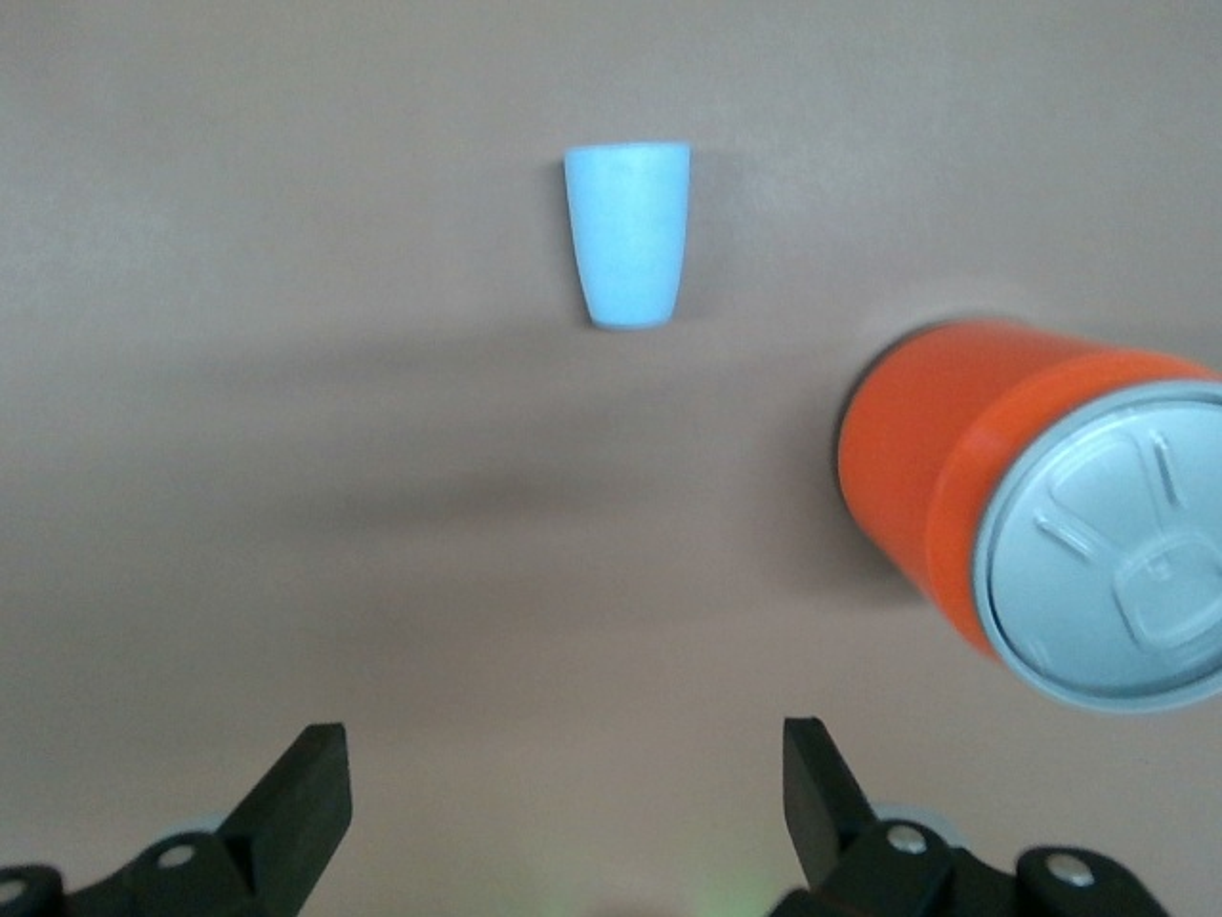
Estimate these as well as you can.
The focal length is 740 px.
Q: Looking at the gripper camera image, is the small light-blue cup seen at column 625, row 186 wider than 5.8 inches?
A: No.
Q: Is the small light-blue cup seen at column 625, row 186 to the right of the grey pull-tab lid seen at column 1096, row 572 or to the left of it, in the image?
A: Left.
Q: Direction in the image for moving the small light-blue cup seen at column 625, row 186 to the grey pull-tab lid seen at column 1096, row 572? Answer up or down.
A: Down.
